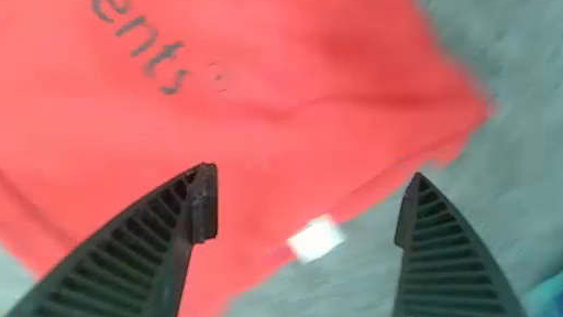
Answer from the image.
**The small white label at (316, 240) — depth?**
That's 21.9 cm.

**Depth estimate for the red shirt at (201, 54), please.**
19.6 cm.

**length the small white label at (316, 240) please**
2.3 cm, roughly.

